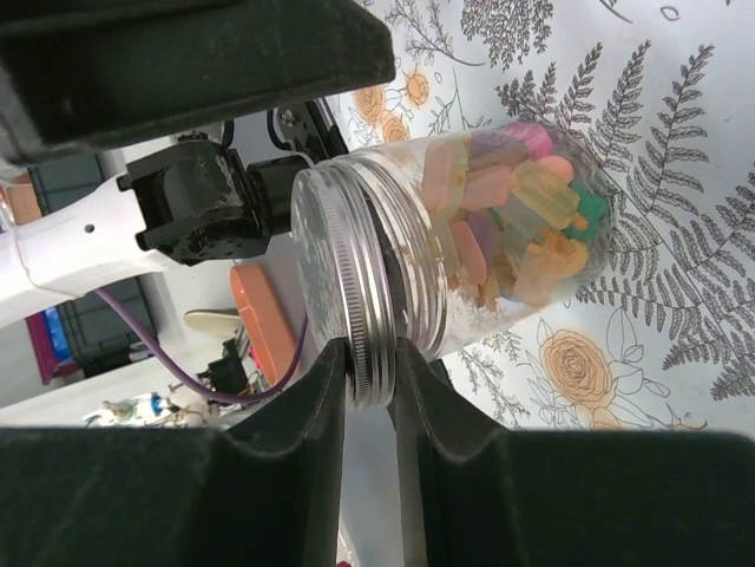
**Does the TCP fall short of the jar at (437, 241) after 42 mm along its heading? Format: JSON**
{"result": false}

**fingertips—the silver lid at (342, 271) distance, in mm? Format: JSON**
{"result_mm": 28}

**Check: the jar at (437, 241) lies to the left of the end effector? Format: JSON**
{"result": false}

